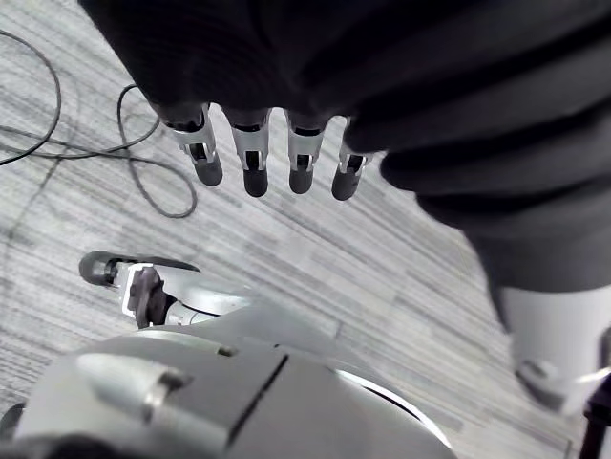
Question: Measured from the camera, is the surface at (x=238, y=316) farther than the surface at (x=244, y=127)? Write 1 for yes and 0 for no.
Answer: 1

Question: Work out how far the surface at (x=128, y=42) is from the camera's viewpoint.
Answer: Around 2.5 in

Question: the depth at the surface at (x=356, y=119)?
Answer: Around 2.7 in

Question: Of the two, the surface at (x=447, y=27) and the surface at (x=474, y=375), which is closest to the camera?
Answer: The surface at (x=447, y=27)

Question: In this picture, how far from the camera is the surface at (x=178, y=427)?
Answer: Around 3.3 in

